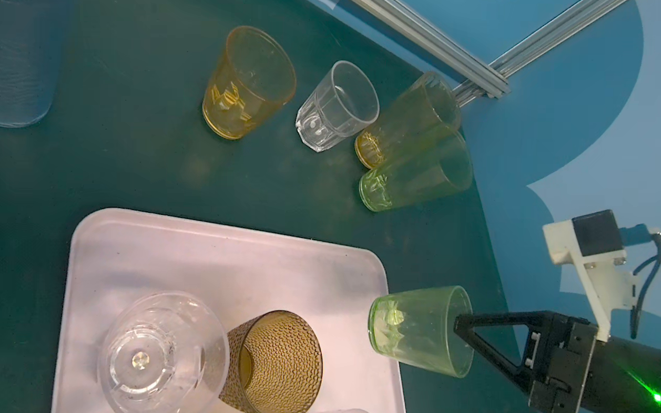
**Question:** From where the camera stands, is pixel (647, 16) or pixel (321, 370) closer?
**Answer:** pixel (321, 370)

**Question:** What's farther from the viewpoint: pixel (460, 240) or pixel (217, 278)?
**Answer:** pixel (460, 240)

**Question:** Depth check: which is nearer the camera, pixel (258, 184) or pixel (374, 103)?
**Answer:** pixel (258, 184)

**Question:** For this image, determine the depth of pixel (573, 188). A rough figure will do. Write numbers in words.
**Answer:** seventy-five centimetres

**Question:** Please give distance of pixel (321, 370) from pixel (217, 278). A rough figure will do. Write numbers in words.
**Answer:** fourteen centimetres

